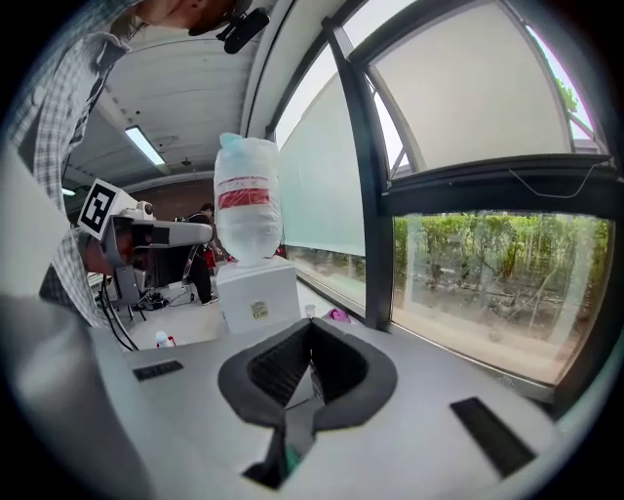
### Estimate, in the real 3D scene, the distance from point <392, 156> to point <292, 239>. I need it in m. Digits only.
1.386

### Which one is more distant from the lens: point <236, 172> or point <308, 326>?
point <236, 172>

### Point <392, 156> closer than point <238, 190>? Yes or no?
no

